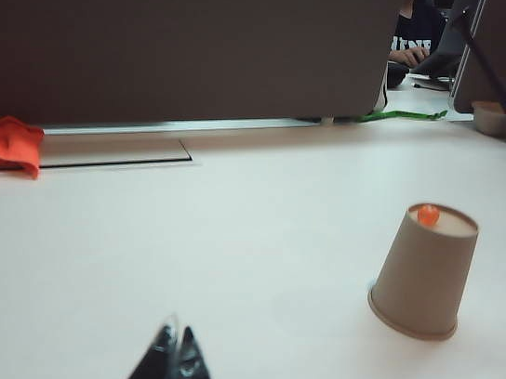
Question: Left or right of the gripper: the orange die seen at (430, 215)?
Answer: right

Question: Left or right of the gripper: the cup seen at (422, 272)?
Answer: right

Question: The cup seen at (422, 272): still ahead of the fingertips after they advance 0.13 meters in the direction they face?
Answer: yes

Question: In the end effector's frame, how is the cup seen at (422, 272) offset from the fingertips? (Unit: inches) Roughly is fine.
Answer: right: 7 inches, down: 6 inches, forward: 7 inches

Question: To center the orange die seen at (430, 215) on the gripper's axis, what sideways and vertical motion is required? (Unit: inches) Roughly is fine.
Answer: right: 7 inches, down: 4 inches

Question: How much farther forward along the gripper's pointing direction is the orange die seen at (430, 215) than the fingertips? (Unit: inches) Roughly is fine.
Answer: 8 inches

